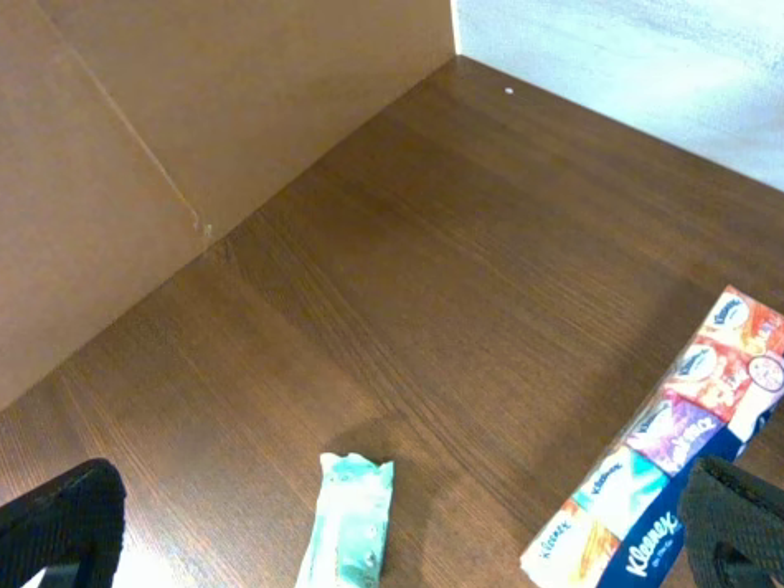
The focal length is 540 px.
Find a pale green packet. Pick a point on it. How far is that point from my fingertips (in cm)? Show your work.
Where the fingertips would meet: at (418, 488), depth ≈ 9.5 cm
Pale green packet: at (347, 544), depth ≈ 38.1 cm
Ahead = object depth - fingertip depth = 38.1 - 9.5 = 28.6 cm
Right of the fingertips ≈ -5.3 cm
Down from the fingertips ≈ 14.1 cm
Total distance = √(ahead² + right² + down²) = √(28.6² + (-5.3)² + 14.1²) = 32.3 cm
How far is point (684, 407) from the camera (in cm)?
37.3
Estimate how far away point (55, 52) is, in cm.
40.7
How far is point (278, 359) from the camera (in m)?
0.520
